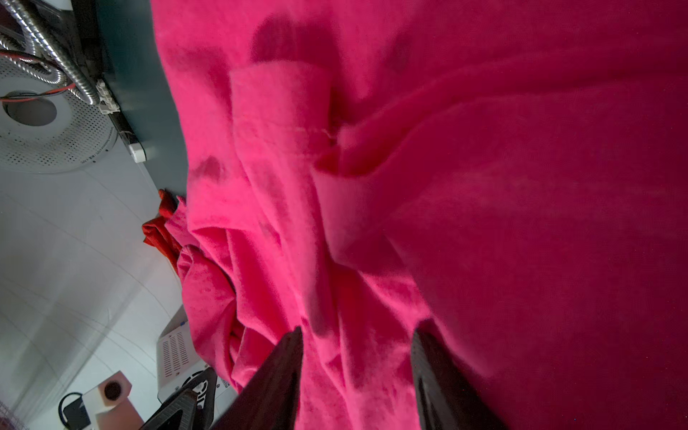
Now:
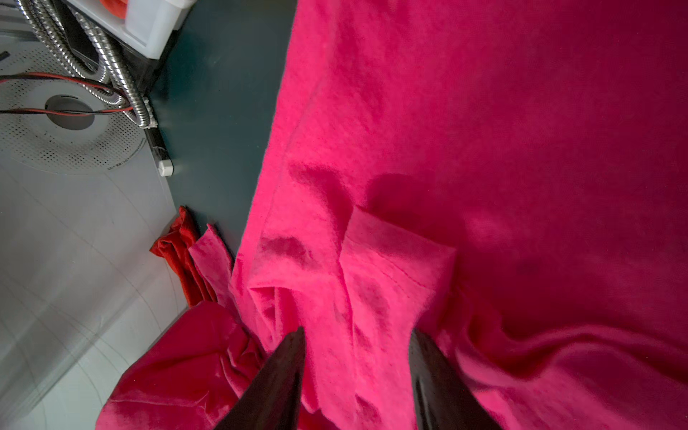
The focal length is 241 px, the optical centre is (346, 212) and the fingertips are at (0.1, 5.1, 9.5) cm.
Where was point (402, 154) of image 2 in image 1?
out of view
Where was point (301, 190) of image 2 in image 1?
[186, 82]
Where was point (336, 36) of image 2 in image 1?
out of view
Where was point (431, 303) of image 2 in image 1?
[302, 147]
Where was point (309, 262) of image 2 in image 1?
[222, 175]
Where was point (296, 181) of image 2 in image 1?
[177, 70]
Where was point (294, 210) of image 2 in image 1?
[197, 119]
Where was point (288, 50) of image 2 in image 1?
out of view
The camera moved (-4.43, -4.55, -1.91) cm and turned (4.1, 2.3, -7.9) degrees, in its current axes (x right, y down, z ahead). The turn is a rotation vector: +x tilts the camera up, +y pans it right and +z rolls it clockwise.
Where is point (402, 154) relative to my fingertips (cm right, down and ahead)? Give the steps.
In image 1: out of view, so can't triangulate
Depth ≈ 10.2 cm
Right of the camera ≈ 2.4 cm
Down from the camera ≈ -2.3 cm
From the fingertips = (right, down, depth) − fingertips = (2.4, -2.3, 10.2) − (0.1, 5.1, 9.5) = (2.3, -7.4, 0.7) cm
Is that point where the fingertips would close? no
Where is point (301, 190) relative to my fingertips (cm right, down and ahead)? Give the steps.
In image 1: (186, 82)
Lens distortion: small
Without the rotation = (186, 82) rotated by (-4.1, -2.3, 7.9) degrees = (196, 80)
Parallax in y = 80 − 190 = -110 px
Pixels from centre = 80 − 212 = -132 px
Depth = (focal length × move down − pixels from centre × move ahead) / parallax = (241 × (-4.55) − (-132) × (-1.91)) / (-110) = (-1096.55 − 252.12) / (-110) = -1348.67 / (-110) = 12.3 cm
Right of the camera = (x − centre x) × depth / focal length = (301 − 346) × 12.3 / 241 = -2.3 cm
Down from the camera = (y − centre y) × depth / focal length = (190 − 212) × 12.3 / 241 = -1.1 cm
From the fingertips = (right, down, depth) − fingertips = (-2.3, -1.1, 12.3) − (0.1, 5.1, 9.5) = (-2.4, -6.2, 2.8) cm
Is that point where the fingertips would close? no
